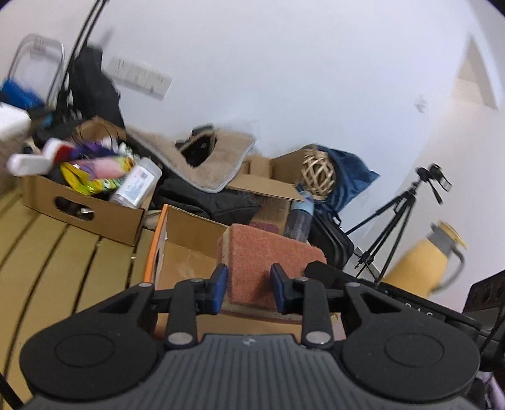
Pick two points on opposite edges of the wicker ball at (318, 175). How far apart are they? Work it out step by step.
Physical size ≈ 18.1 cm
Endpoints: (314, 195), (323, 151)
Size in pixels = √((323 - 314)² + (195 - 151)²) = 45 px
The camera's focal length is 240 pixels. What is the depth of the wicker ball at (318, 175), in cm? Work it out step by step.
Depth = focal length · physical size / size in pixels = 240 · 18.1 / 45 = 96.5 cm
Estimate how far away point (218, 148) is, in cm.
59.9
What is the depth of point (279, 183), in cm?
60.2
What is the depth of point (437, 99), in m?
1.019
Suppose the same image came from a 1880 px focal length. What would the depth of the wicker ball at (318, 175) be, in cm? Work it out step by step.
Depth = focal length · physical size / size in pixels = 1880 · 18.1 / 45 = 756.2 cm
